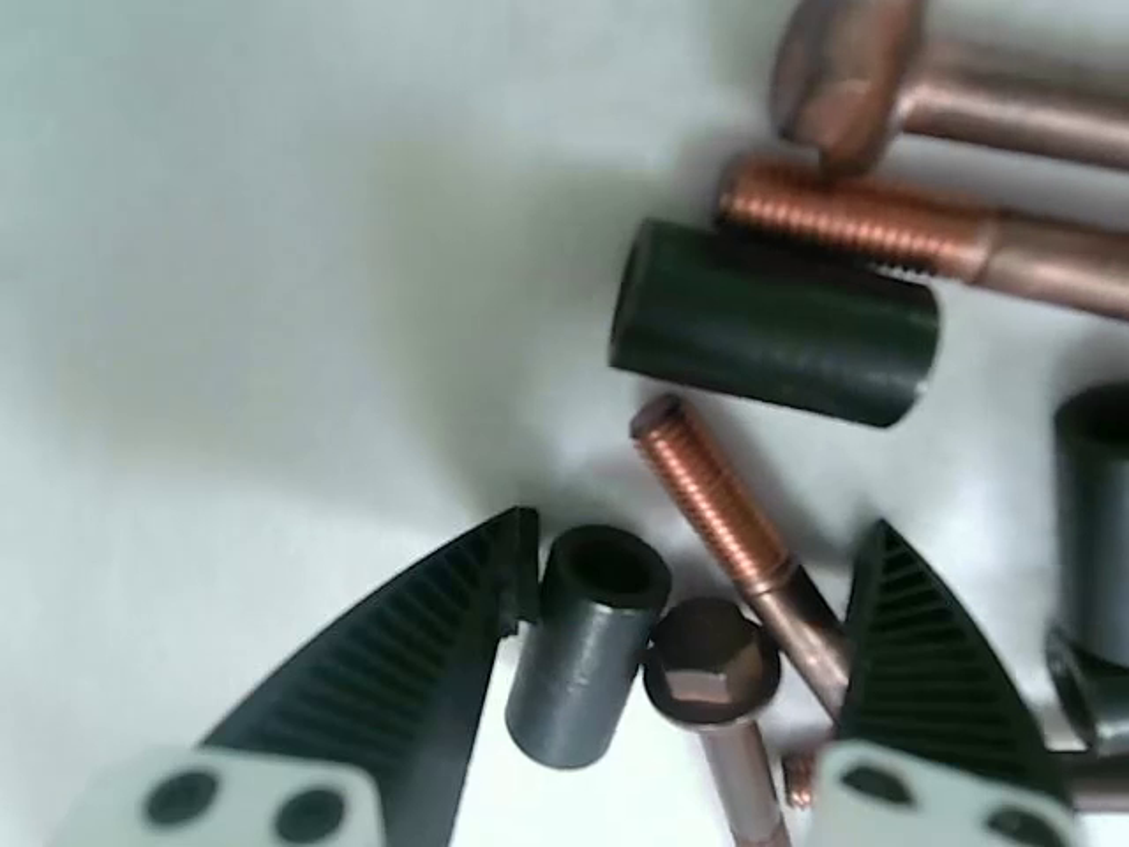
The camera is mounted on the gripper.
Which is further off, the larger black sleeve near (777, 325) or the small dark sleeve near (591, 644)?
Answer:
the small dark sleeve
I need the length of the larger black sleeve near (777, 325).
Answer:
~3.9 centimetres
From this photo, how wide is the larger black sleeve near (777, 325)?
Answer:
~2.0 centimetres
